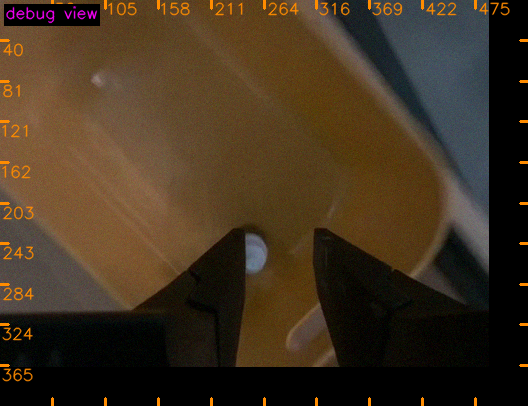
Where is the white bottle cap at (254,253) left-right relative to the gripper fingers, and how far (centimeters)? left by 0.9cm
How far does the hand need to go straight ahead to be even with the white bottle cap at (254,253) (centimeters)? about 6.9cm
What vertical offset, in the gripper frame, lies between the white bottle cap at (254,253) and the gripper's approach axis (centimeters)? down by 4.8cm
